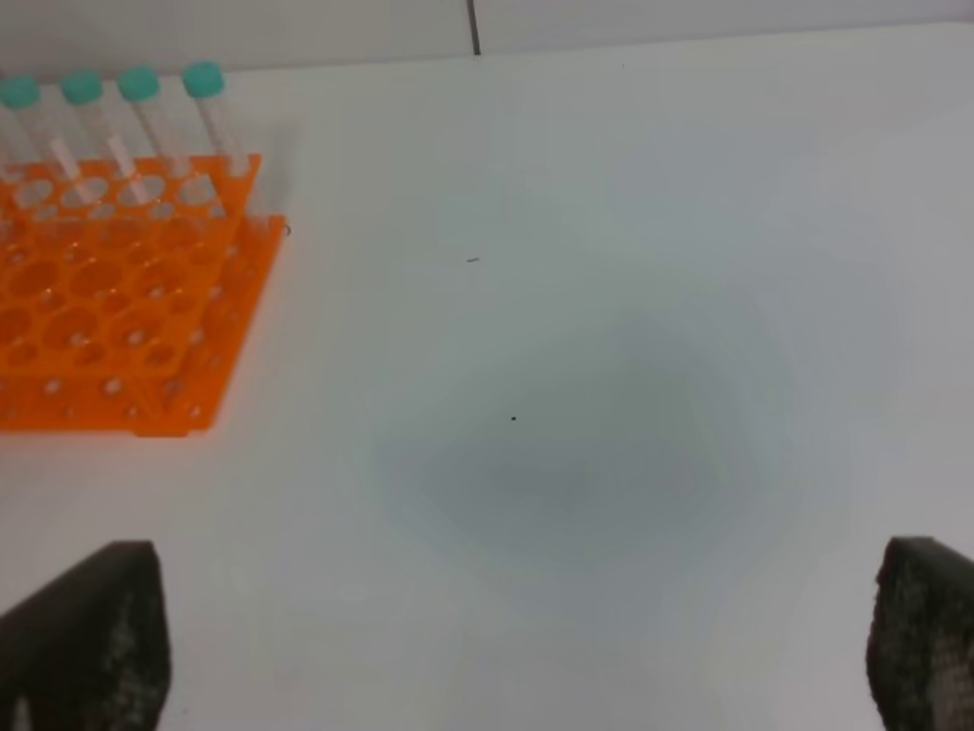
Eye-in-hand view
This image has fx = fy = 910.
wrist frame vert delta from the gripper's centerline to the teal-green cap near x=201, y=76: up 3.1 centimetres
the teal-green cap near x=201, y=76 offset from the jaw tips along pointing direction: 41.6 centimetres
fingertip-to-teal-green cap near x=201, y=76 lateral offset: left 15.3 centimetres
